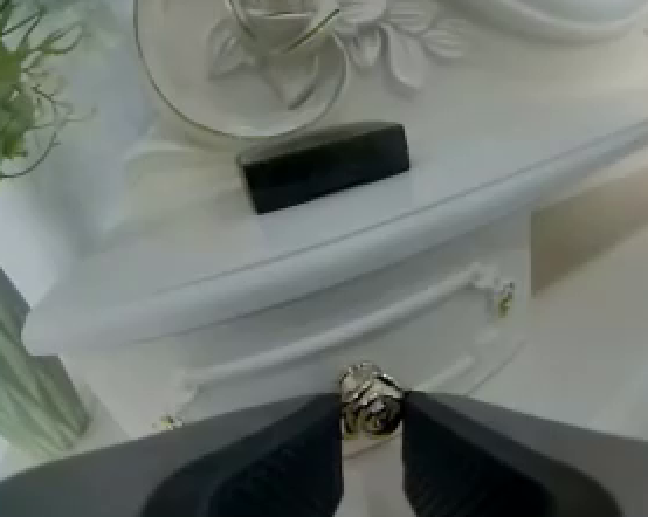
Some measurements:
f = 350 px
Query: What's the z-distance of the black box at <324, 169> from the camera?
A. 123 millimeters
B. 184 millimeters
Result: A. 123 millimeters
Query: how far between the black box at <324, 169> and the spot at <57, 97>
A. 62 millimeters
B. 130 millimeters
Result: B. 130 millimeters
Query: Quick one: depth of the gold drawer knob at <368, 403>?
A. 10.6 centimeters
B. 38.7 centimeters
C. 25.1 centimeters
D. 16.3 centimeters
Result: A. 10.6 centimeters
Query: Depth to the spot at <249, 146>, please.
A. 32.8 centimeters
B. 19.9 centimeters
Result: B. 19.9 centimeters
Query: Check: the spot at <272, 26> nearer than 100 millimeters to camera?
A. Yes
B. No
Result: B. No
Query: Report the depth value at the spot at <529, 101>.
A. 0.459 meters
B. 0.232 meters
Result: B. 0.232 meters
